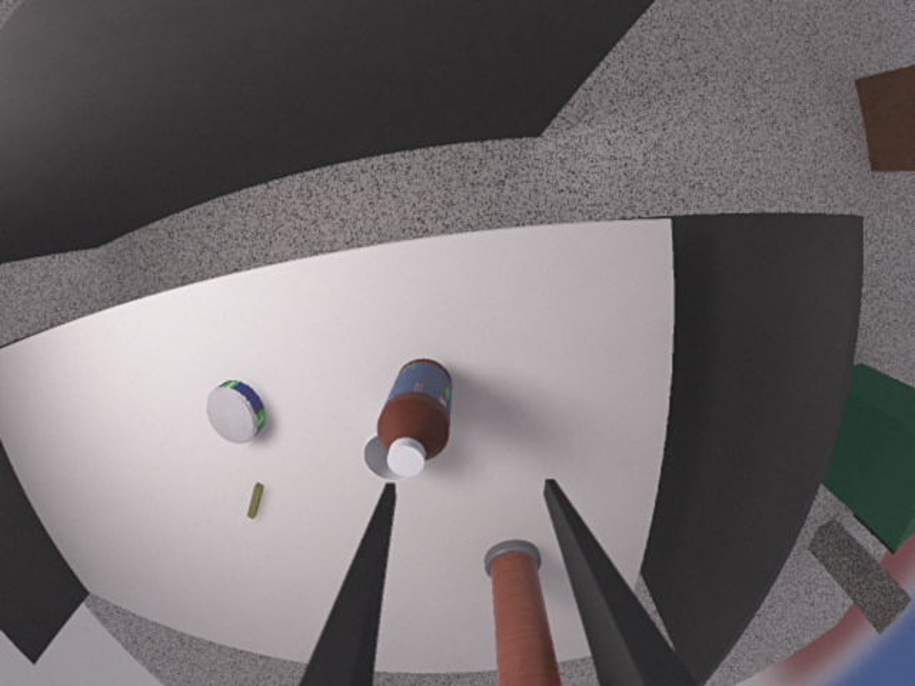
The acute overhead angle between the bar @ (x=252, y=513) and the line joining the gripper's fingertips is 63°.
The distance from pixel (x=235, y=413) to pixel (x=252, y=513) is 0.202 meters.
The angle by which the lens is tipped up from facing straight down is 16°.
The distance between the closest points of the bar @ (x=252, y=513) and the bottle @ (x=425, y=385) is 0.277 meters.
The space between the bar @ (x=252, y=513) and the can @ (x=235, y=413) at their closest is 0.086 meters.
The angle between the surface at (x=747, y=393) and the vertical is 0°.
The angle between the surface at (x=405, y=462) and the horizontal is 0°.
